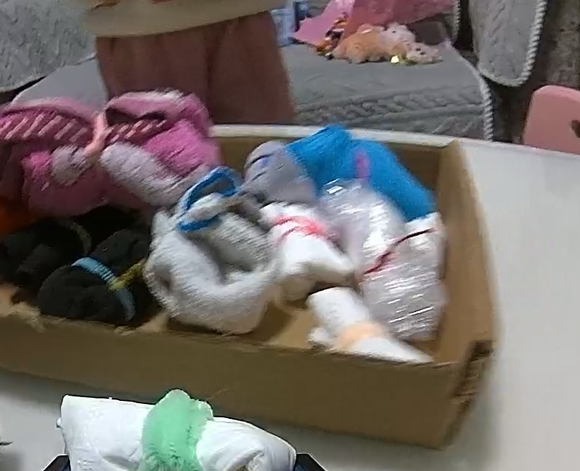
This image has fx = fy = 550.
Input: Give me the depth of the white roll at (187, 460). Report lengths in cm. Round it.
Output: 12 cm.
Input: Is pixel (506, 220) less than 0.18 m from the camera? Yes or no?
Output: No.
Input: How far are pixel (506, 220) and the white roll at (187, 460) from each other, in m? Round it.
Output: 0.30 m.
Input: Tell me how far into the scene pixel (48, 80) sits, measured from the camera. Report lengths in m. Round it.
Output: 1.40 m.
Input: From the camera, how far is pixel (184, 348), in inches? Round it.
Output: 7 in.
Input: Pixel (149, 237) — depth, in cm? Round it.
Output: 27 cm.
